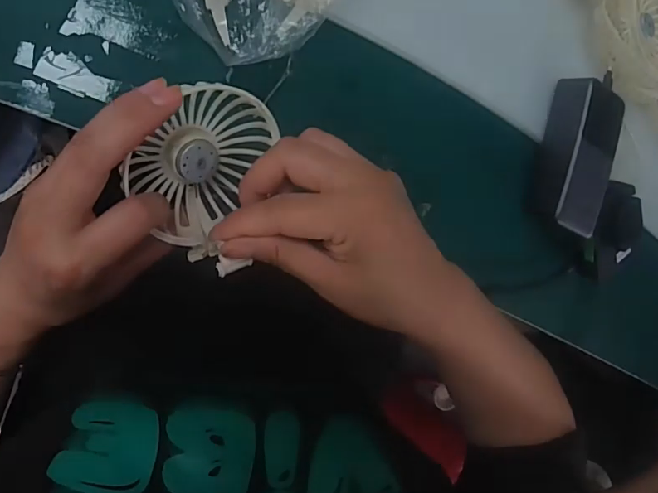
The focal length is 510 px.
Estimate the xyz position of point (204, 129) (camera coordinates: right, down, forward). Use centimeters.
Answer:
(-6.7, -6.5, 27.1)

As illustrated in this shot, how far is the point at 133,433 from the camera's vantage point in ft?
0.772

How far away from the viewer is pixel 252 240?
25.4 centimetres

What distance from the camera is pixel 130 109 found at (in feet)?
0.699

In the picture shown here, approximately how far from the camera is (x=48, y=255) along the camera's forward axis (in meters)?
0.213

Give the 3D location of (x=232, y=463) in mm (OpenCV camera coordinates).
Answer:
(-46, 113, 244)

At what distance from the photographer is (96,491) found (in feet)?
0.675

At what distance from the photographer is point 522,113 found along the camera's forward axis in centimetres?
41.7

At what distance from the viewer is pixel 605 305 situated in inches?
18.30

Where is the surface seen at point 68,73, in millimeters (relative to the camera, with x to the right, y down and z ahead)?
(-172, -121, 300)

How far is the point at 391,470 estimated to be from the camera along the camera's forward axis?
260mm

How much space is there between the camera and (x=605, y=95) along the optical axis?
0.380 meters
